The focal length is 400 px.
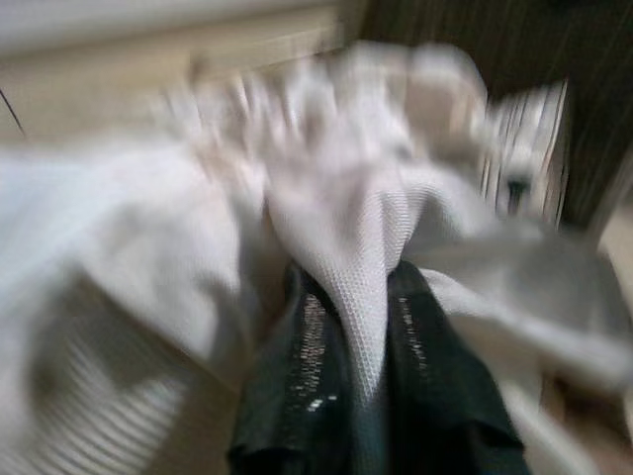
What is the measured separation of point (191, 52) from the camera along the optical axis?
441mm

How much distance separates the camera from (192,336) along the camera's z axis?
8.1 centimetres

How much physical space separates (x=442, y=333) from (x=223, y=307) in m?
0.05

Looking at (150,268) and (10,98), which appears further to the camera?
(10,98)

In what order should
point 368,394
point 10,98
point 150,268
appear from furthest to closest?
point 10,98
point 150,268
point 368,394

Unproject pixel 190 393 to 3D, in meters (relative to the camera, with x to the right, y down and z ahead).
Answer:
(-0.027, 0.032, 0.084)

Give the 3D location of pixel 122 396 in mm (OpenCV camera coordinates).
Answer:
(-40, 31, 81)

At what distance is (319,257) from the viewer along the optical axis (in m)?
0.08

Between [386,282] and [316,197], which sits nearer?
[386,282]

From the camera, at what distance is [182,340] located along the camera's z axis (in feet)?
0.26

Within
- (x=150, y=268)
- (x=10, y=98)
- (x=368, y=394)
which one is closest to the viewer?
(x=368, y=394)

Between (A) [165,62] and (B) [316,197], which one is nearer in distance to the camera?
(B) [316,197]

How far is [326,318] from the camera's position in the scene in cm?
6.7

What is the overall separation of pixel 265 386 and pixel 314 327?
1.2 centimetres

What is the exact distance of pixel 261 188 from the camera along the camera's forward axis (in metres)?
0.13

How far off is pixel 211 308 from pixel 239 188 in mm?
48

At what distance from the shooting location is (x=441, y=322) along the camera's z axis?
0.07m

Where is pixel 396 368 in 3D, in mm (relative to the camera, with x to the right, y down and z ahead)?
(12, 19, 62)

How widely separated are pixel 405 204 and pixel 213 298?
1.88 inches

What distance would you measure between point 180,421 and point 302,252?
0.139ft

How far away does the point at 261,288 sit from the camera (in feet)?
0.30

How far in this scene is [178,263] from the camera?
0.09 metres
